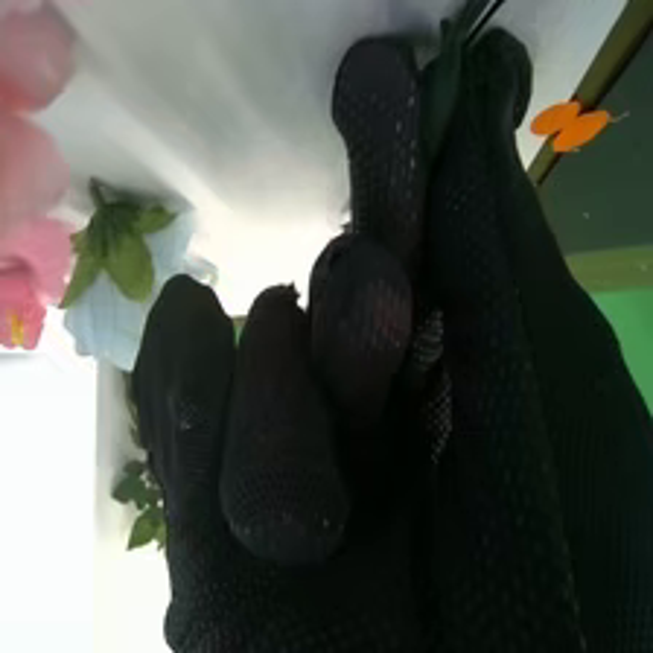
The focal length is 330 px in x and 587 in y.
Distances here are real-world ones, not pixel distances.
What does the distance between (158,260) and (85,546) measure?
2983mm

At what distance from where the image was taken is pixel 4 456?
2.192m

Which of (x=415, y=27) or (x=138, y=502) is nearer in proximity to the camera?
(x=415, y=27)

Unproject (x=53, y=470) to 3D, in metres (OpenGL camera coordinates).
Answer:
(-1.962, -0.587, -2.322)

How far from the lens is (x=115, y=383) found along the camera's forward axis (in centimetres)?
257.9

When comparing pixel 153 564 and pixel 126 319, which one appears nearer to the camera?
pixel 126 319

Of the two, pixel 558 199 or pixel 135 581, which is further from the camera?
pixel 135 581

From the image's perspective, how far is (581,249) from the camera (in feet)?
0.684

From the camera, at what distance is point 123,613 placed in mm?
2515

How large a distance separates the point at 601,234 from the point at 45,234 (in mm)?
286

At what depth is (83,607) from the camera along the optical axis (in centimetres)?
235.7

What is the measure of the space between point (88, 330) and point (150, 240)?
0.028 metres

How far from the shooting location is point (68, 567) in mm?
2329

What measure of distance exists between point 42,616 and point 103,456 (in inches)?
25.93

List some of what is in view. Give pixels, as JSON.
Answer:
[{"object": "green stem", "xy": [441, 94]}]

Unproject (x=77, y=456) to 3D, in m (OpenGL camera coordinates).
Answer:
(-1.854, -0.546, -2.397)

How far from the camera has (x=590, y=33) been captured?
7.7 cm

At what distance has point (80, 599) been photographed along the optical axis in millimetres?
2350
